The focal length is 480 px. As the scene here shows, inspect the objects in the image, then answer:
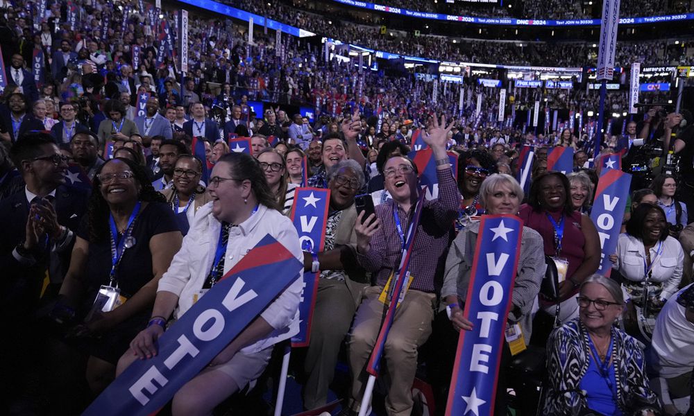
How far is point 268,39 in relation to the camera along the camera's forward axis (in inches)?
1164

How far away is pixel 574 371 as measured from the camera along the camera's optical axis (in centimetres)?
247

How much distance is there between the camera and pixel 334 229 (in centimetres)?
360

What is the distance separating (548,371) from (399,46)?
157 feet

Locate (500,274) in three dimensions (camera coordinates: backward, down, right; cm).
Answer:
(-259, 36, 82)

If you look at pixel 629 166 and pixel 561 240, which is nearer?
pixel 561 240

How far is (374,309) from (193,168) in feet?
6.57

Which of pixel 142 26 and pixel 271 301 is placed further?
pixel 142 26

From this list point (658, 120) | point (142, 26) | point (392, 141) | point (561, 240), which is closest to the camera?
point (561, 240)

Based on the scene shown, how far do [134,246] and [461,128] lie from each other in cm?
1996

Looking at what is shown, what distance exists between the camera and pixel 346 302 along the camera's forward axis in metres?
3.29

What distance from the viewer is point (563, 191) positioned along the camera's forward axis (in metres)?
3.74

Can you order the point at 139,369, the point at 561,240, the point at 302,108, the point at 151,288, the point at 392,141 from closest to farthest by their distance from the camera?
the point at 139,369, the point at 151,288, the point at 561,240, the point at 392,141, the point at 302,108

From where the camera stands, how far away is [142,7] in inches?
811

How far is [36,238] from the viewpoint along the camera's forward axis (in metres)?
2.85

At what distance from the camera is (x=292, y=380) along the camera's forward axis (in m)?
3.79

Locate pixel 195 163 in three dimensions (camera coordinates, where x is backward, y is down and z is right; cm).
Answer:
(-411, -38, -129)

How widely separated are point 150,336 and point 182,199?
2090mm

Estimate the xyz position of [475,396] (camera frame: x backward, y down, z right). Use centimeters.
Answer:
(-248, 97, 66)

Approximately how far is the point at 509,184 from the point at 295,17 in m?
38.3

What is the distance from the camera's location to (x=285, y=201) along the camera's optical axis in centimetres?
405

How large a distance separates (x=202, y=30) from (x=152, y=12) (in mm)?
4616
